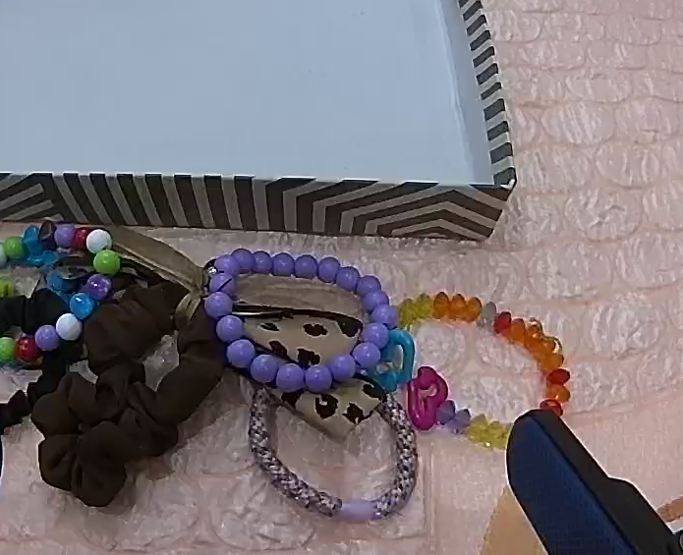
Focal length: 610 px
The range from the camera to pixel [657, 497] is 20.2 centimeters.
In camera coordinates, pixel [212, 269] has a depth of 22.6 centimeters.
Ranking pixel [563, 253] and pixel [136, 529] by depth, the farther comes out as pixel [563, 253].
In this image, the depth of pixel [248, 394] is roughly 21.5 centimeters.
Looking through the camera, pixel [255, 285] is about 22.2 centimeters away.
The range from the camera to pixel [496, 113] is 24.4 centimeters.
